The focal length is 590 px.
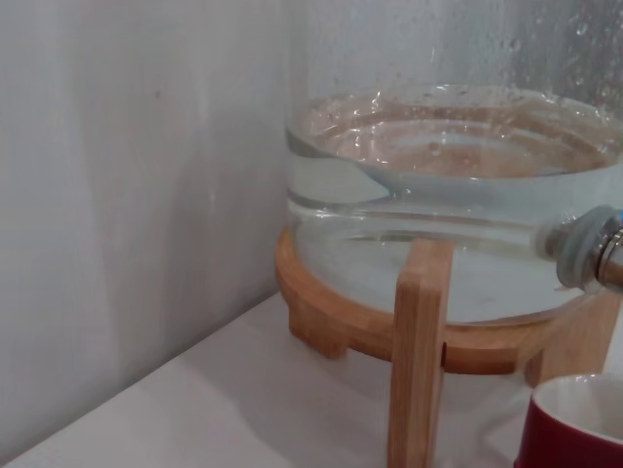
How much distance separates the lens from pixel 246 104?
14.60 inches

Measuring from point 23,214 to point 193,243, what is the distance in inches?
4.38

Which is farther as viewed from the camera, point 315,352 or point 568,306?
point 315,352

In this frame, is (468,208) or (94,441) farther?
(94,441)

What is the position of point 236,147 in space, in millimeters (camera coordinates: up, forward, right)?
(56, 374, -43)

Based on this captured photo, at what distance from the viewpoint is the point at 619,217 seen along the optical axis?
209mm

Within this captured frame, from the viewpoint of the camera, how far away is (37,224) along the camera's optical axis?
0.28 metres

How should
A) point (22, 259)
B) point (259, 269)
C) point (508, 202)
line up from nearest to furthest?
point (508, 202) < point (22, 259) < point (259, 269)

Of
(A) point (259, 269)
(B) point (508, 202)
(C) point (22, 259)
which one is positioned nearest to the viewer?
(B) point (508, 202)

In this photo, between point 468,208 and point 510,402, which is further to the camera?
point 510,402

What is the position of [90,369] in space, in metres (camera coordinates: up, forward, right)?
(-0.074, 0.336, -0.121)

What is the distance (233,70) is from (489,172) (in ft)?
0.64

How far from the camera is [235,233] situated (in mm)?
397

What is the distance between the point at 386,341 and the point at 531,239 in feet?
0.21

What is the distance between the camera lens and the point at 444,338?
217mm

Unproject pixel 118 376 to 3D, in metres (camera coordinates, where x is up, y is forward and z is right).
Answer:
(-0.083, 0.353, -0.110)

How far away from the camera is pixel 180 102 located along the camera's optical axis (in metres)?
0.33

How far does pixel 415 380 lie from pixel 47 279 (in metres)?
0.20

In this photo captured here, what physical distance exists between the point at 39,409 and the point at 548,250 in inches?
10.42

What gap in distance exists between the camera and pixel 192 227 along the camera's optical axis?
364mm

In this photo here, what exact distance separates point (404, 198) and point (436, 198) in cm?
1.1

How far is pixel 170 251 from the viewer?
35.6 centimetres

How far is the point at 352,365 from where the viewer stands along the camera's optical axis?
362mm
